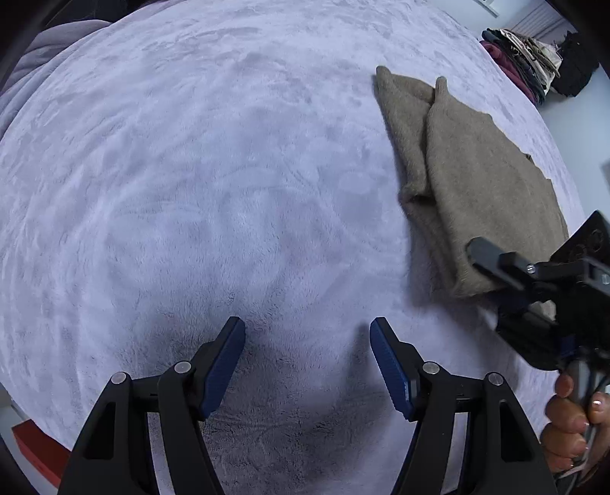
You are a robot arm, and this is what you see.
The distance from the camera to the spot at pixel 267,99 is 0.16 m.
The straight-line distance between the spot at pixel 244,178 and the pale lilac fleece bed cover at 190,190 is 0.04 m.
Between the spot at pixel 401,364 and the spot at pixel 295,332, the more distant from the lens is the spot at pixel 295,332.
The spot at pixel 189,229 appears at a camera distance of 0.12 m.
In camera coordinates, the pale lilac fleece bed cover at 190,190 has a depth of 0.13 m.
The direct distance between the spot at pixel 198,221 and the spot at pixel 401,364 works out to 0.13 m.
For the spot at pixel 480,305 versus the spot at pixel 198,221, closer to the camera is the spot at pixel 198,221.
distance from the spot at pixel 295,332 to the spot at pixel 480,305 is roughly 0.16 m
